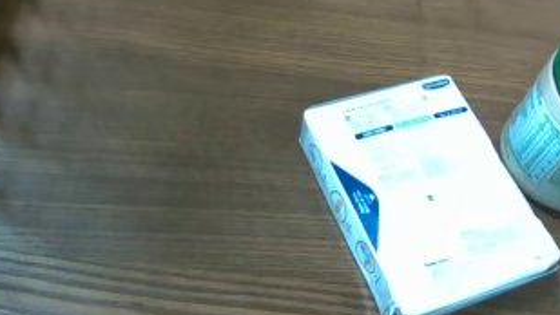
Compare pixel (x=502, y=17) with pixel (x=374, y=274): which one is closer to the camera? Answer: pixel (x=374, y=274)
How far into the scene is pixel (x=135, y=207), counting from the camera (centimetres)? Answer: 27.1
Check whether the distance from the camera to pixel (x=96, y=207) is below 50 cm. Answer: Yep
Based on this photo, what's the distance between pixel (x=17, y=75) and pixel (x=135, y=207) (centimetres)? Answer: 10.0
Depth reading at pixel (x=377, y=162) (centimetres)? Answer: 26.7
